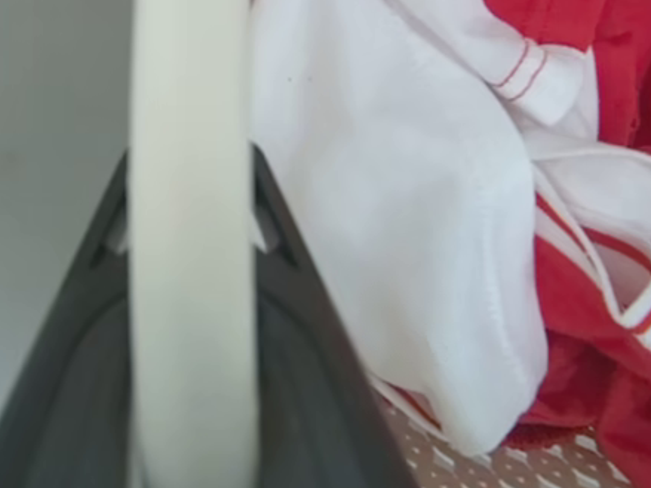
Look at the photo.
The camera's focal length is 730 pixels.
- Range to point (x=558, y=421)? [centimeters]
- ~21.5 centimeters.
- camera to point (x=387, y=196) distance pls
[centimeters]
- ~15.0 centimeters.
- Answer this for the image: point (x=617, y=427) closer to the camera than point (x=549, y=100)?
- Nope.
